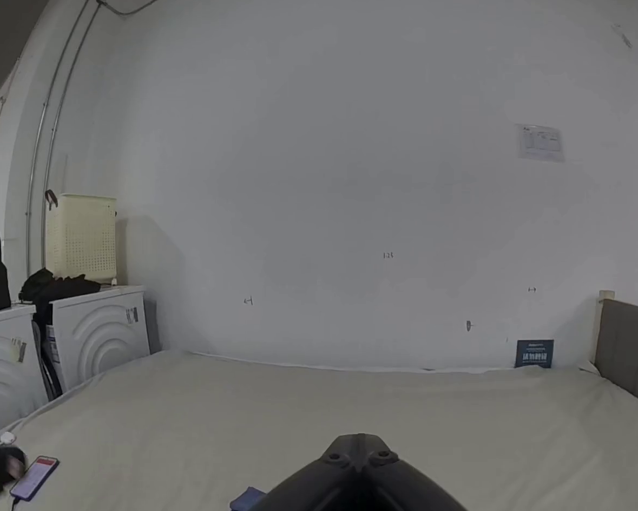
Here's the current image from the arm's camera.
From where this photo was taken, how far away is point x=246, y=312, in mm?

About 1431 mm from the camera.

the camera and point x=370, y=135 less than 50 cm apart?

No.

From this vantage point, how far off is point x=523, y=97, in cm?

Somewhere near 106.6 cm.

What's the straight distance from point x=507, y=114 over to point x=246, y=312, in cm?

Around 149.7 cm.

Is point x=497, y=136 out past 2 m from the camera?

No.

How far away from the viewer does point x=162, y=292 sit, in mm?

I'd estimate 1610 mm.

